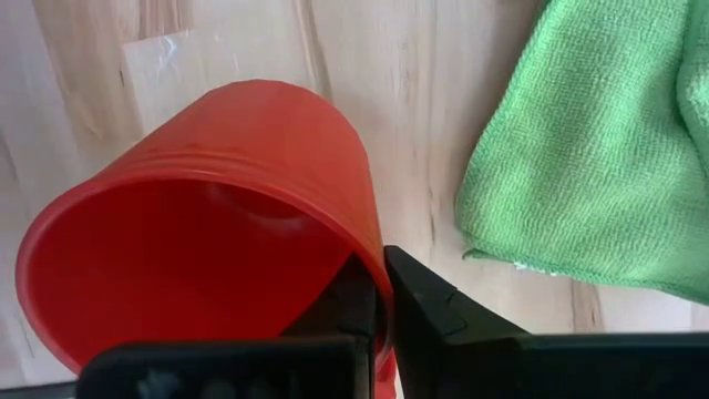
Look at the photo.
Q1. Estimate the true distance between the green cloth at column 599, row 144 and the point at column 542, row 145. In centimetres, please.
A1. around 2.2 centimeters

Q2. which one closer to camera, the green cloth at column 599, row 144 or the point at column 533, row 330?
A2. the green cloth at column 599, row 144

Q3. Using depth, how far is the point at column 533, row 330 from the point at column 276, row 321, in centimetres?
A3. around 13.8 centimeters

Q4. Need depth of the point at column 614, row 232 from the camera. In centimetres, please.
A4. around 15.7 centimeters

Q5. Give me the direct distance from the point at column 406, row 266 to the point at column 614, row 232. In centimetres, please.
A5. around 12.2 centimeters

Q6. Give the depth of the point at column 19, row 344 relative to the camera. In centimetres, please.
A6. around 23.5 centimeters

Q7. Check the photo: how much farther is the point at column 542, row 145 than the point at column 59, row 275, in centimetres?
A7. around 7.0 centimeters

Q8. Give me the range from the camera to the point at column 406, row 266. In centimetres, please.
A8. around 8.9 centimeters

